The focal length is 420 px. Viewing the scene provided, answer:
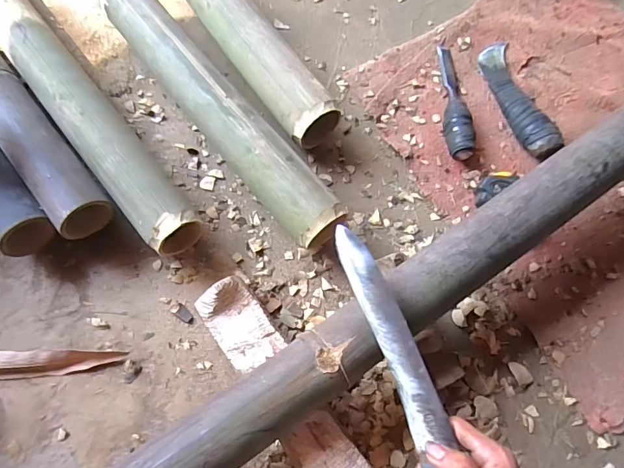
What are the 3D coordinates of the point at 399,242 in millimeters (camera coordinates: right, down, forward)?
(113, 13, 575)

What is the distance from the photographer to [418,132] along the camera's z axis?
62.1 centimetres

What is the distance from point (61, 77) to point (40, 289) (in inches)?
10.48

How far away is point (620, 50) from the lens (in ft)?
2.311

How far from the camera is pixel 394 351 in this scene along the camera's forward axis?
38.9 centimetres

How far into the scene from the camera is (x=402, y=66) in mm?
656

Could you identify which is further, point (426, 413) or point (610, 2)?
point (610, 2)

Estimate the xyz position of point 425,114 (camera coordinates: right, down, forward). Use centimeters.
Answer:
(15.8, -16.8, 63.6)

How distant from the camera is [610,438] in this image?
20.18 inches

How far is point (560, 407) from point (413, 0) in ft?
2.023

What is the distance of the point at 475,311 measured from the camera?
544 millimetres

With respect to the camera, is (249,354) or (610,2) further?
(610,2)

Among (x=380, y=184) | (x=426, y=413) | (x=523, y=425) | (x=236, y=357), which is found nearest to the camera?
(x=426, y=413)

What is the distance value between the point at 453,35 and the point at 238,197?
1.335 ft

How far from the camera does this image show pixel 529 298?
0.561 m

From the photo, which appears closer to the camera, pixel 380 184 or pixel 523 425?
pixel 523 425

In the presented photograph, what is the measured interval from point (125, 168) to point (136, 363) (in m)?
0.232

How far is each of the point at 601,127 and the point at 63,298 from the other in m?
0.667

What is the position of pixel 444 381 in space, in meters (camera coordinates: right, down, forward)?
(0.146, 0.165, 0.477)

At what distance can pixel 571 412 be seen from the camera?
519 mm

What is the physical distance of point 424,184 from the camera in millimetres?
604

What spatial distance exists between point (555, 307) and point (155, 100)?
1.963 feet

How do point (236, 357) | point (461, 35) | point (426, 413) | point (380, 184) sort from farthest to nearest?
point (461, 35) → point (380, 184) → point (236, 357) → point (426, 413)
